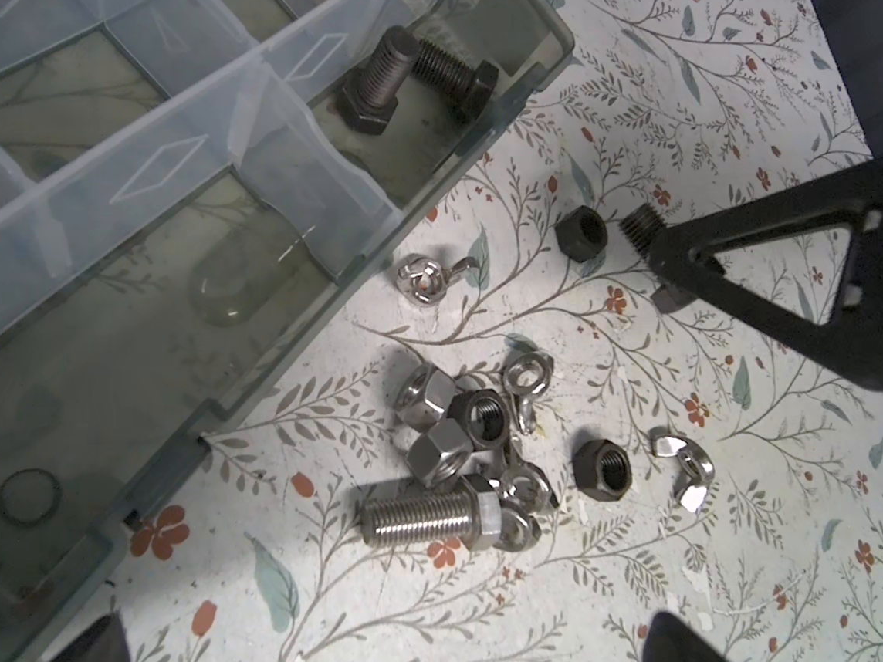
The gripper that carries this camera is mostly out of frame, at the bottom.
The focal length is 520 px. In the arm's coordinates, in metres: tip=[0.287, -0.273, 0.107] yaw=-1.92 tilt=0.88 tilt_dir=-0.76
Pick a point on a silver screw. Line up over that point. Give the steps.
Silver screw: pixel (421, 517)
Where the gripper would land: (266, 592)
Offset right in the picture ≈ 0.049 m
Offset up in the picture ≈ 0.022 m
Picture right, in the arm's axes = (cos(yaw), sin(yaw)) = (cos(-1.92), sin(-1.92)) = (-0.342, -0.940)
Picture up, in the arm's axes = (-sin(yaw), cos(yaw)) = (0.940, -0.342)
Move = offset right · picture right + offset up · picture up = 0.049 · (-0.342, -0.940) + 0.022 · (0.940, -0.342) = (0.004, -0.054) m
Target = tip + move = (0.287, -0.273) + (0.004, -0.054) = (0.291, -0.327) m
Length of the move = √(0.004² + (-0.054)²) = 0.054 m
Lined up before moving (within 0.02 m)? 0.054 ≥ 0.02, so no
